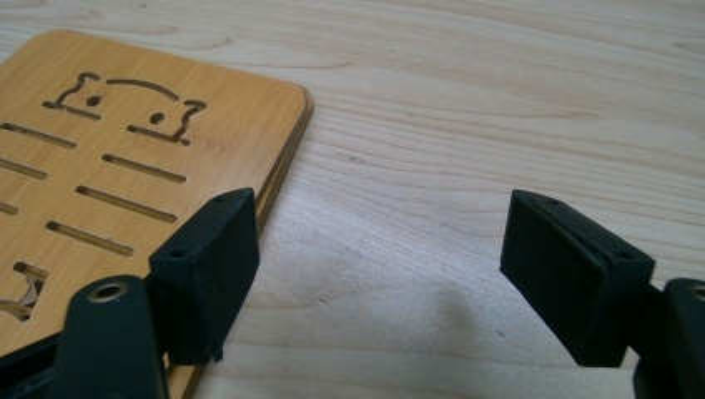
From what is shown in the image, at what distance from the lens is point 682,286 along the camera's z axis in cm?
6.1

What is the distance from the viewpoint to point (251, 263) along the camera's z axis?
8.8 centimetres

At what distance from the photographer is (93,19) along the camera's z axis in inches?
7.78

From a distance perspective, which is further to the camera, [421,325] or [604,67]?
[604,67]

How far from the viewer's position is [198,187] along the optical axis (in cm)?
13.8

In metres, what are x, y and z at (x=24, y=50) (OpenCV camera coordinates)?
(-0.161, -0.073, 0.177)

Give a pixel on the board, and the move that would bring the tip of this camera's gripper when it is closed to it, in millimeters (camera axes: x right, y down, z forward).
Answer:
(125, 142), offset (-102, -30, 36)

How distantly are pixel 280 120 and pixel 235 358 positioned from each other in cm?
9.4

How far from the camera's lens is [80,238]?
13.0cm

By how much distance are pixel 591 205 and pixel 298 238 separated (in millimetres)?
112

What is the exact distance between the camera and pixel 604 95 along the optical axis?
16.6 centimetres

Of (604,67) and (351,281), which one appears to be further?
(604,67)

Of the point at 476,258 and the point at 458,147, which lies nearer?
the point at 476,258

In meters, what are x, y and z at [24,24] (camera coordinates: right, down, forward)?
(-0.178, -0.095, 0.196)

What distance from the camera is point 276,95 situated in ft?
0.530

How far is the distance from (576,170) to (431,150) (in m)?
0.059

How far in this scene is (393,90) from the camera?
0.553 ft

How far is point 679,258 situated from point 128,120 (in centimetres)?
22.0
